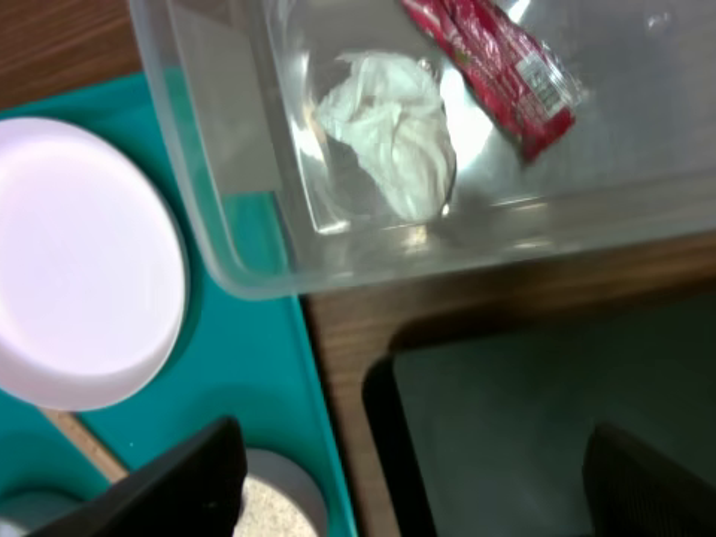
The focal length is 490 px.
does the gripper need to shift right to line up with the large white plate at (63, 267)
no
How much more must the gripper move forward for its fingers to be level with the large white plate? Answer in meters.
0.215
